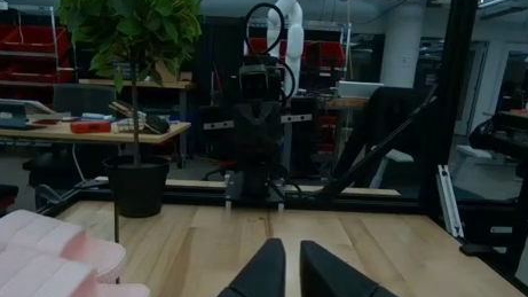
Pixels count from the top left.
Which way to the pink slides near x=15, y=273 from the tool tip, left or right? Left.
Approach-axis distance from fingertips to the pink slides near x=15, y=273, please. Approx. 0.153 m.
